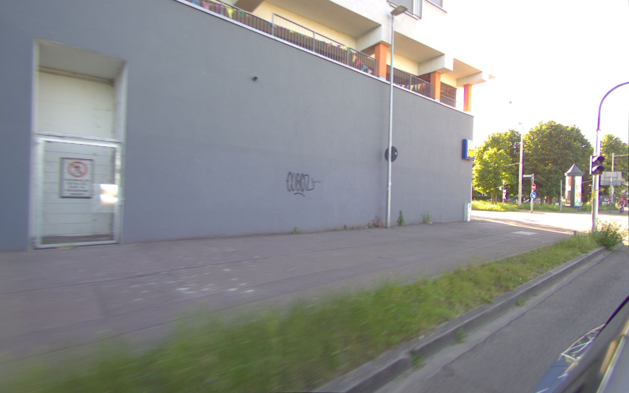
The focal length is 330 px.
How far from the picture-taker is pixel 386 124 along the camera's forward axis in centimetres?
1288

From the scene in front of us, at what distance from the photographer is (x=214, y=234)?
8.43m

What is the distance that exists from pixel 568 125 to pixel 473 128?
47.7 metres

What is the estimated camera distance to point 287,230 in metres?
9.91

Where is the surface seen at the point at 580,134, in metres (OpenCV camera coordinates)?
(41.84, -8.68, 50.31)

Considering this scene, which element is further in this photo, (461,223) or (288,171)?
(461,223)

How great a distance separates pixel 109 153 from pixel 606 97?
1806 centimetres

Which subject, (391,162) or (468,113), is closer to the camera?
(391,162)

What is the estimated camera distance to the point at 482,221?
54.9 feet

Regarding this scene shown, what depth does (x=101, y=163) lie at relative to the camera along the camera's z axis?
27.4ft

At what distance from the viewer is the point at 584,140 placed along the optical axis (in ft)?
164

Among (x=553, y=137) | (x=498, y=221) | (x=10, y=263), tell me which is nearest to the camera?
(x=10, y=263)

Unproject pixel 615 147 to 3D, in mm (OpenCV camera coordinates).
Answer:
(63558, -9006, 67677)

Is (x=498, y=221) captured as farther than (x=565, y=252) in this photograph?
Yes

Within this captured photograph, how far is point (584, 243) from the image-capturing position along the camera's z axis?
891 centimetres

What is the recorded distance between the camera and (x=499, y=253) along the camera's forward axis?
25.0 ft

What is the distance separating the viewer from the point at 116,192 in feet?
23.6

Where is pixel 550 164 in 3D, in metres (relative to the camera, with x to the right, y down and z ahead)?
(35.11, -3.90, 47.61)

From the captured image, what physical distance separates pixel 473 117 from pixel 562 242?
32.1 feet

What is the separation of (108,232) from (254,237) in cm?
376

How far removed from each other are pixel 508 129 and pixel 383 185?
58.9m

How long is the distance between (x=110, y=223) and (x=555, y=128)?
59445 mm

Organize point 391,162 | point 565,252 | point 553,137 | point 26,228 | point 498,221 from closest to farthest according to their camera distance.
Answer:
1. point 26,228
2. point 565,252
3. point 391,162
4. point 498,221
5. point 553,137
